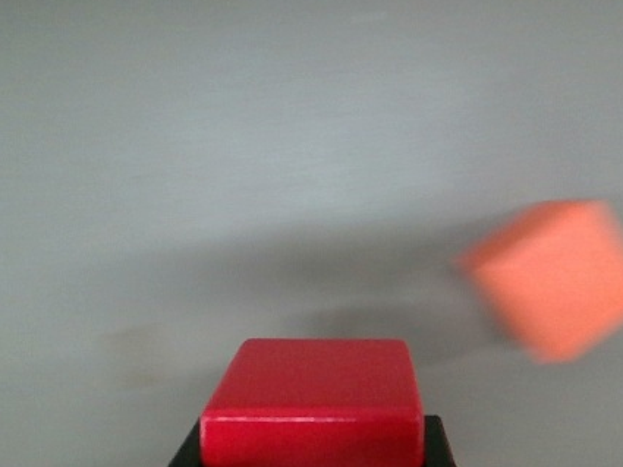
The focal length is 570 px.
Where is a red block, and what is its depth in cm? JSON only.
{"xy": [310, 422], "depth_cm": 12.2}
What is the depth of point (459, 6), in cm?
26.7
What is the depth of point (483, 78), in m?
0.27
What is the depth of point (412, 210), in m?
0.27
